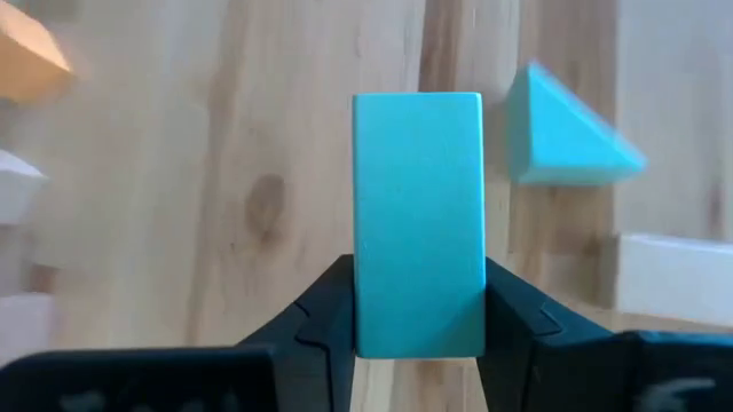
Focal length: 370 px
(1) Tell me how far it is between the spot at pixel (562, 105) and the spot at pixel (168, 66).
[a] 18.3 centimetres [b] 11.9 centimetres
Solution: [a] 18.3 centimetres
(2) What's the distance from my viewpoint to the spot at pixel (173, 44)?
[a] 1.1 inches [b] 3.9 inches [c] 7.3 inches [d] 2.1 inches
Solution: [c] 7.3 inches
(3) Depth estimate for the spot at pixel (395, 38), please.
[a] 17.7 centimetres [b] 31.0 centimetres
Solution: [a] 17.7 centimetres
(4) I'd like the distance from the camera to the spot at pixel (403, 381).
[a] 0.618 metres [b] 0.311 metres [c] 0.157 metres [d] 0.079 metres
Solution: [c] 0.157 metres
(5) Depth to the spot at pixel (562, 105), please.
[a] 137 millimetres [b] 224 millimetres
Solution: [a] 137 millimetres
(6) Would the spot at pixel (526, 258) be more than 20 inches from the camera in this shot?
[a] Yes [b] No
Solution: [b] No
